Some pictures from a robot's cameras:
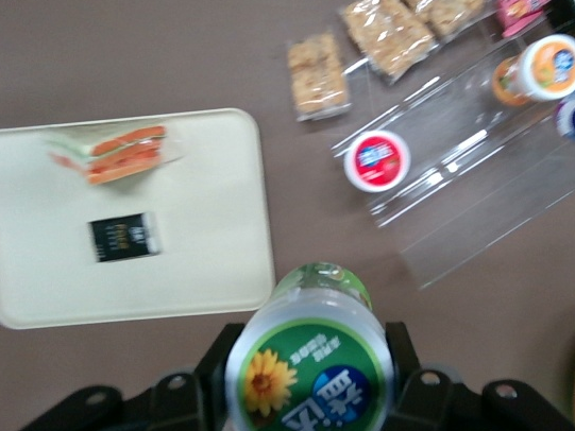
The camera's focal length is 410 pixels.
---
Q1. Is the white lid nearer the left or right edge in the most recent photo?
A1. right

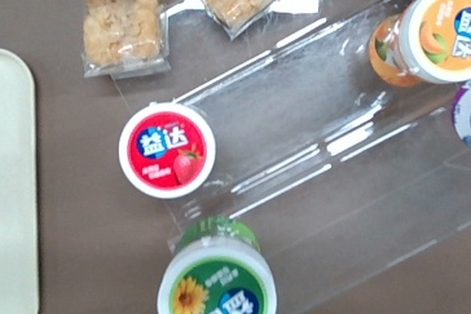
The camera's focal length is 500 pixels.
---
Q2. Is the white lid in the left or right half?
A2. left

